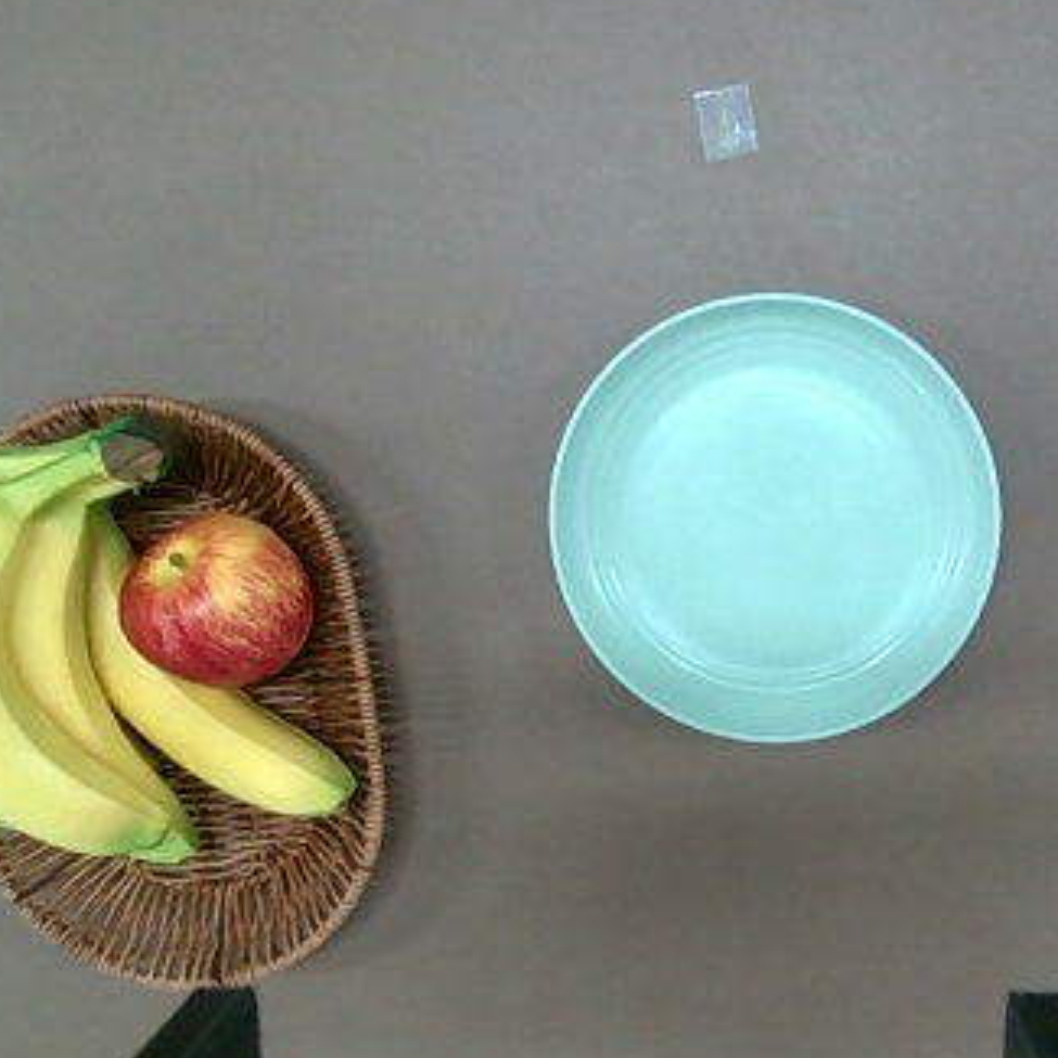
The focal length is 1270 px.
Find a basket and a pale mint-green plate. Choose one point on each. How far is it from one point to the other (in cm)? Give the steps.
Basket: at (268, 887), depth ≈ 59.9 cm
Pale mint-green plate: at (776, 509), depth ≈ 56.9 cm
Gap across the image ≈ 30.0 cm
Depth gap = 59.9 - 56.9 = 3.0 cm
Total distance = sqrt(gap across the image^2 + depth gap^2) = sqrt(30.0^2 + 3.0^2) = 30.1 cm
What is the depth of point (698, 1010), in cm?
61.0
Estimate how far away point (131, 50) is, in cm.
56.7
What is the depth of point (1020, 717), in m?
0.58
